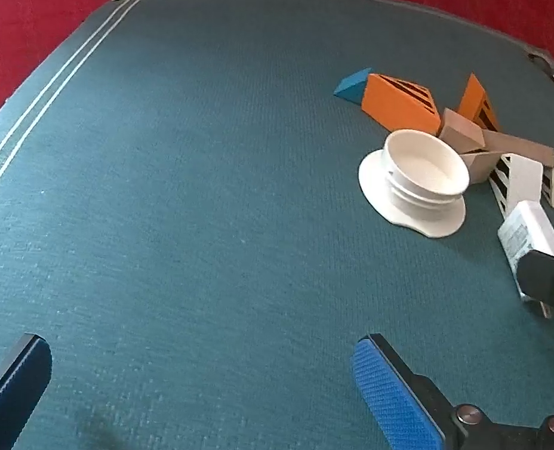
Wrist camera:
Q1. Next, the distance between the surface at (x=1, y=379) and the surface at (x=298, y=188). Use cm. Answer in JSON.
A1. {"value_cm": 15.4}

Q2. Is the surface at (x=52, y=119) nearer the camera than the surface at (x=424, y=449), or is it the reverse? Answer in JSON.
A2. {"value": "surface at (x=424, y=449)"}

Q3. Report the point-to-point distance between the surface at (x=230, y=83) and the surface at (x=355, y=10). Use cm. Answer in JSON.
A3. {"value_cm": 27.7}

Q4. I'd like the distance from the camera to the surface at (x=230, y=83). Use cm. Answer in JSON.
A4. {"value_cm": 25.2}

Q5. Is the surface at (x=336, y=43) less than 20 cm out from the lens? Answer in JSON.
A5. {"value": false}

Q6. In this picture, how far from the camera is the surface at (x=298, y=188)? Use cm. Answer in JSON.
A6. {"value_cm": 18.7}

Q7. How much deeper does the surface at (x=355, y=10) sit in the image than the surface at (x=1, y=379)? Use cm. Answer in JSON.
A7. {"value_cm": 34.9}

Q8. If you stretched a string from the surface at (x=424, y=449) straight to the surface at (x=52, y=119), how long would it be? Use cm. Answer in JSON.
A8. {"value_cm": 26.5}

